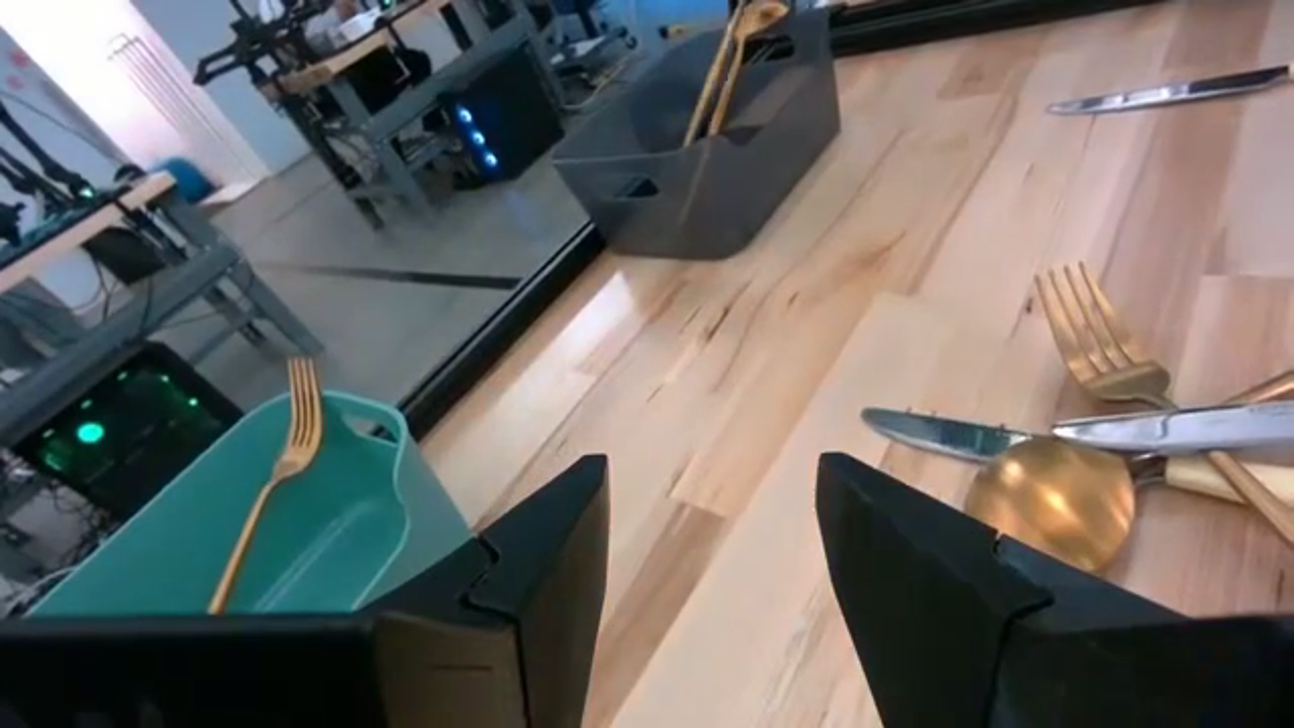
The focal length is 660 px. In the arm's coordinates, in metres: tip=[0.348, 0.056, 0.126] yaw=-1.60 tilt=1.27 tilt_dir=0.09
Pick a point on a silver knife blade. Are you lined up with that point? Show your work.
Silver knife blade: pixel (1220, 427)
Spot straight below the gripper: below the picture
Offset right in the picture ~ 0.135 m
Offset up in the picture ~ 0.074 m
Picture right, in the arm's axes = (cos(yaw), sin(yaw)) = (cos(-1.60), sin(-1.60)) = (-0.029, -1.000)
Picture up, in the arm's axes = (-sin(yaw), cos(yaw)) = (1.000, -0.029)
Move = offset right * picture right + offset up * picture up = 0.135 * (-0.029, -1.000) + 0.074 * (1.000, -0.029) = (0.070, -0.137) m
Target = tip + move = (0.348, 0.056) + (0.070, -0.137) = (0.418, -0.081) m
Distance to move = sqrt(0.070**2 + (-0.137)**2) = 0.154 m
Lined up (within 0.02 m)? 0.154 >= 0.02, so no
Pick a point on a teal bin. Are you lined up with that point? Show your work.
Teal bin: pixel (360, 522)
Spot straight below the gripper: below the picture
Offset right in the picture ~ -0.236 m
Offset up in the picture ~ 0.156 m
Picture right, in the arm's axes = (cos(yaw), sin(yaw)) = (cos(-1.60), sin(-1.60)) = (-0.029, -1.000)
Picture up, in the arm's axes = (-sin(yaw), cos(yaw)) = (1.000, -0.029)
Move = offset right * picture right + offset up * picture up = -0.236 * (-0.029, -1.000) + 0.156 * (1.000, -0.029) = (0.163, 0.231) m
Target = tip + move = (0.348, 0.056) + (0.163, 0.231) = (0.511, 0.287) m
Distance to move = sqrt(0.163**2 + 0.231**2) = 0.283 m
Lined up (within 0.02 m)? 0.283 >= 0.02, so no
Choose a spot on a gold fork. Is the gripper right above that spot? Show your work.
Gold fork: pixel (298, 453)
Spot straight below the gripper: below the picture
Offset right in the picture ~ -0.228 m
Offset up in the picture ~ 0.151 m
Picture right, in the arm's axes = (cos(yaw), sin(yaw)) = (cos(-1.60), sin(-1.60)) = (-0.029, -1.000)
Picture up, in the arm's axes = (-sin(yaw), cos(yaw)) = (1.000, -0.029)
Move = offset right * picture right + offset up * picture up = -0.228 * (-0.029, -1.000) + 0.151 * (1.000, -0.029) = (0.158, 0.224) m
Target = tip + move = (0.348, 0.056) + (0.158, 0.224) = (0.506, 0.280) m
Distance to move = sqrt(0.158**2 + 0.224**2) = 0.274 m
Lined up (within 0.02 m)? 0.274 >= 0.02, so no
